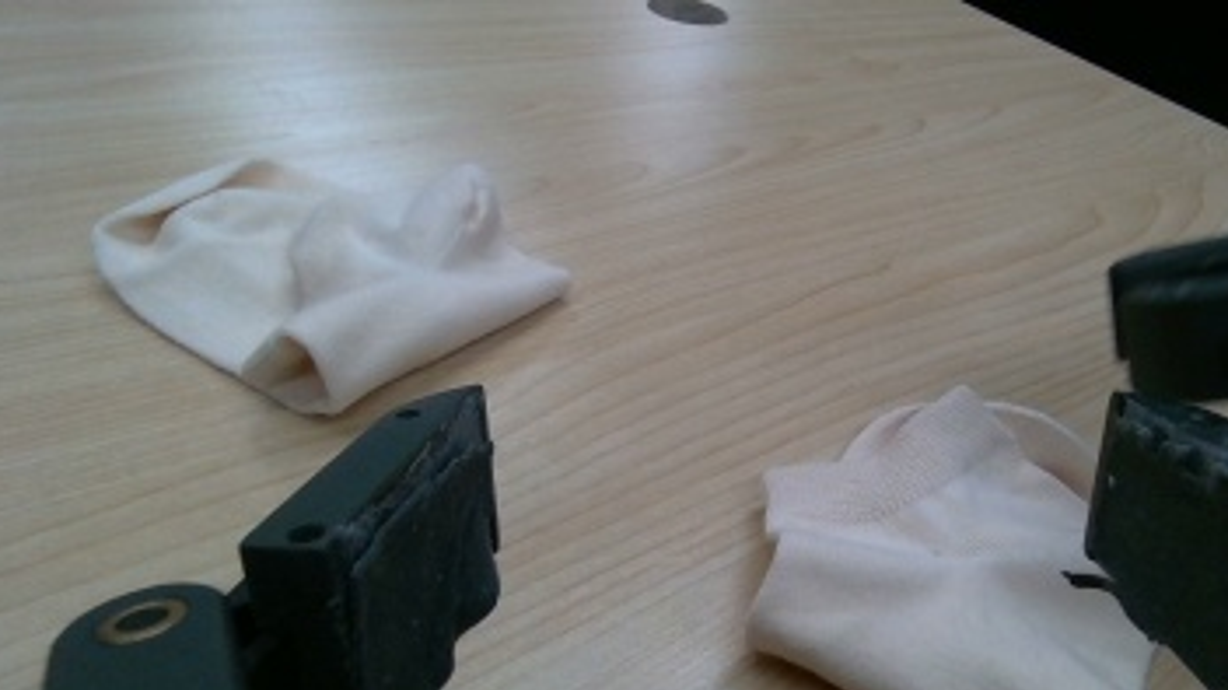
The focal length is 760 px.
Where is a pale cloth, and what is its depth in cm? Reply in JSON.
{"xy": [376, 292], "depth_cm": 18.5}
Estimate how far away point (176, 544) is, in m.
0.15
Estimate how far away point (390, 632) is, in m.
0.07
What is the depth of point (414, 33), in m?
0.36
